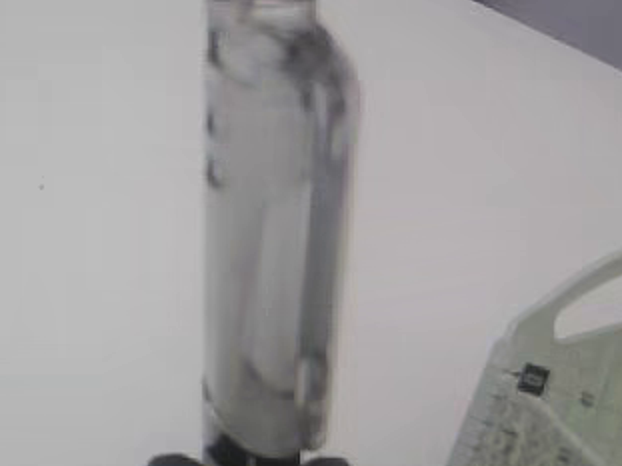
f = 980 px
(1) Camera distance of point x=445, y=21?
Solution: From the lens, point x=445, y=21 is about 835 millimeters away.
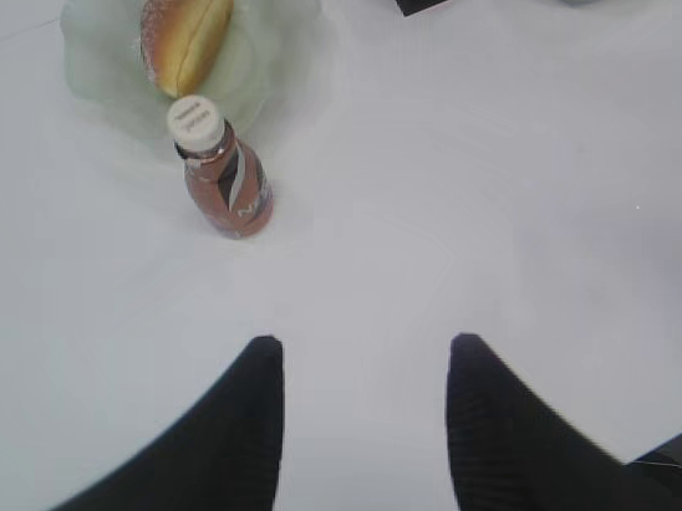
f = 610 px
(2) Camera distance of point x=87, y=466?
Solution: From the lens, point x=87, y=466 is about 470 millimeters away.
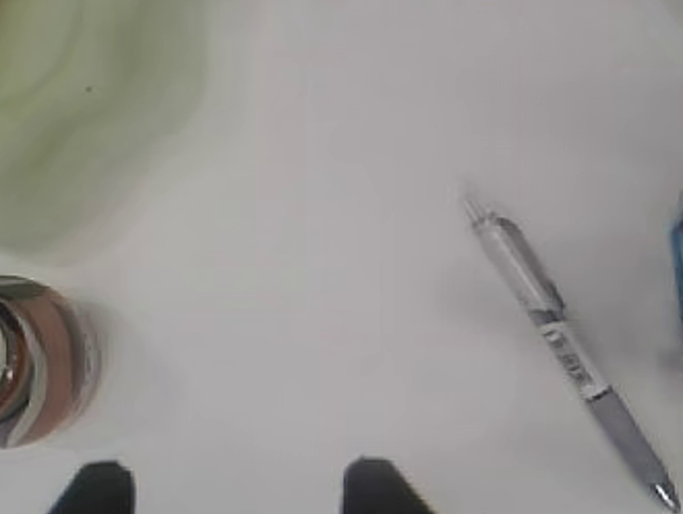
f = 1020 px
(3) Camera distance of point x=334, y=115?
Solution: From the lens, point x=334, y=115 is about 430 millimeters away.
